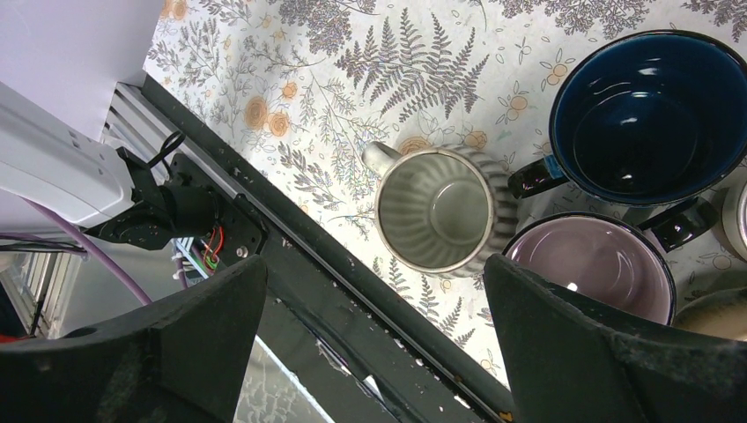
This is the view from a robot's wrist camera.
Prompt: Which way, right or left in the image, would the ribbed grey mug be shoved if the navy cup were pushed straight into it?
Response: Left.

Prompt: To line the ribbed grey mug up vertically with the navy cup in the picture, must the ribbed grey mug slide to the left?
Response: No.

Prompt: If someone viewed this photo upside down, would the navy cup look lower than the ribbed grey mug to them?
Response: Yes.

